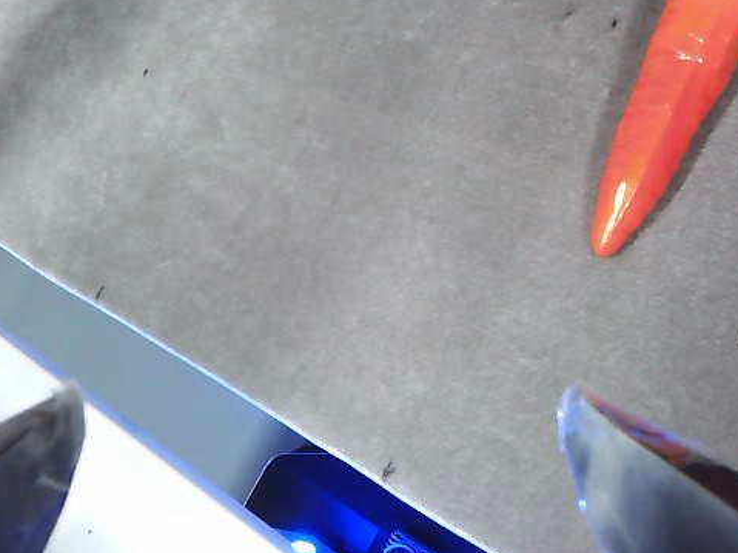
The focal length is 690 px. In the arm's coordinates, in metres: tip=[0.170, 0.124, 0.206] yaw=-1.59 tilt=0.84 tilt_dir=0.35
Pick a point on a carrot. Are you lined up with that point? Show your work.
Carrot: pixel (678, 76)
Going straight down, the gripper lands at: (495, 499)
Offset right in the image ≈ 0.098 m
Offset up in the image ≈ 0.166 m
Image right, in the arm's axes = (cos(yaw), sin(yaw)) = (cos(-1.59), sin(-1.59)) = (-0.019, -1.000)
Image up, in the arm's axes = (-sin(yaw), cos(yaw)) = (1.000, -0.019)
Move = offset right × image right + offset up × image up = 0.098 × (-0.019, -1.000) + 0.166 × (1.000, -0.019) = (0.164, -0.101) m
Target = tip + move = (0.170, 0.124) + (0.164, -0.101) = (0.334, 0.023) m
Length of the move = √(0.164² + (-0.101)²) = 0.193 m
Lined up (within 0.02 m)? 0.193 ≥ 0.02, so no
